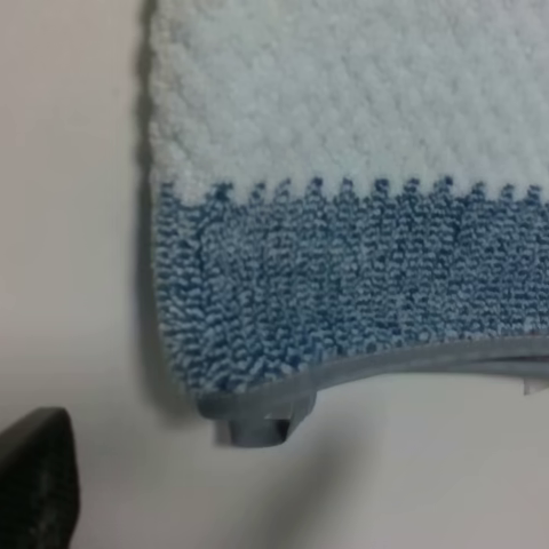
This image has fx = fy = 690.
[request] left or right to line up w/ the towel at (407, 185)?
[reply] right
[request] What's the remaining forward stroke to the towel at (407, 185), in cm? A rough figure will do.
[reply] 6
